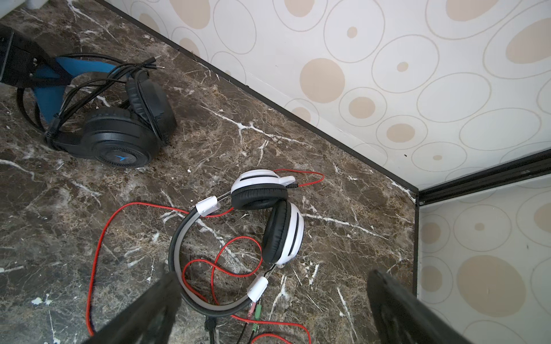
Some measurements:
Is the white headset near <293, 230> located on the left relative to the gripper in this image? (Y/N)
N

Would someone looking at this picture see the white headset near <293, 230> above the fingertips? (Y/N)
Y

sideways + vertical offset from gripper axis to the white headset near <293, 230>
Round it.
0.03 m to the right, 0.12 m down

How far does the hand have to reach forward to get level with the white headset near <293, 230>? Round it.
0.16 m

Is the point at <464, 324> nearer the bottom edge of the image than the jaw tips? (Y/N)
Y

